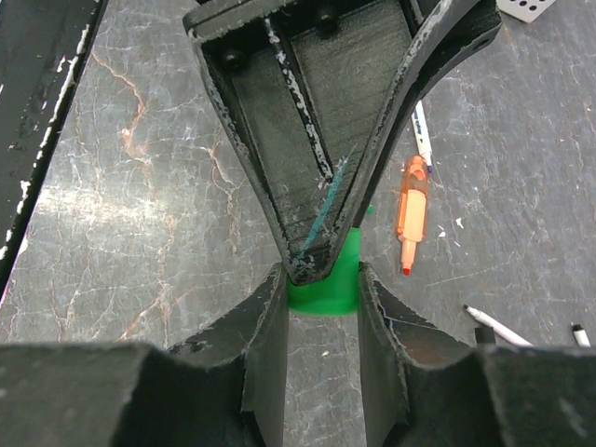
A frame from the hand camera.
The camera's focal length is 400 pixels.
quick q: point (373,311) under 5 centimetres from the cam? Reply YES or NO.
NO
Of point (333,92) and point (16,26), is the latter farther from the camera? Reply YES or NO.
YES
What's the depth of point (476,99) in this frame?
43.8 centimetres
